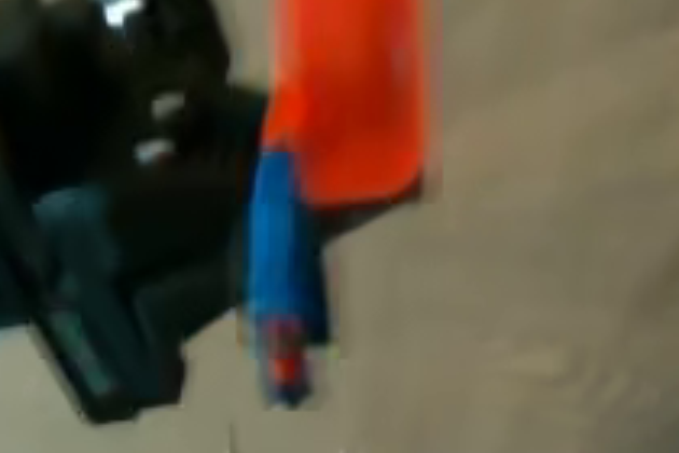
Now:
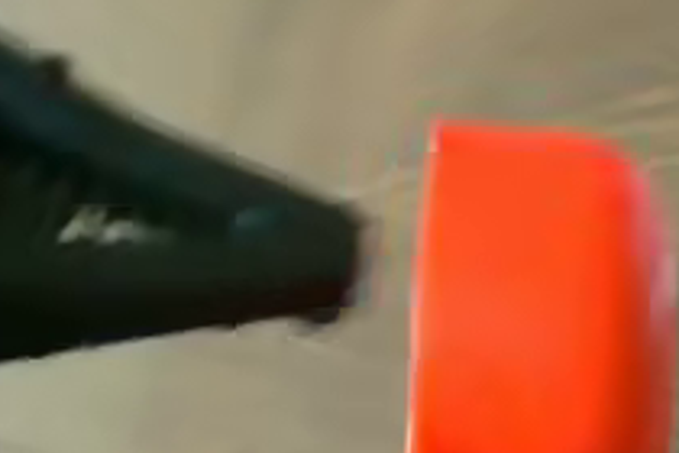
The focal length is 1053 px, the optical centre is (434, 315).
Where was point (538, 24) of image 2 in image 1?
out of view
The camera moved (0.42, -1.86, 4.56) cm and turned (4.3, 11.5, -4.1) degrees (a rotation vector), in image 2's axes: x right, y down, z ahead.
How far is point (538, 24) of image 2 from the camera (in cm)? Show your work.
In image 1: out of view, so can't triangulate
Estimated depth ≈ 44.0 cm
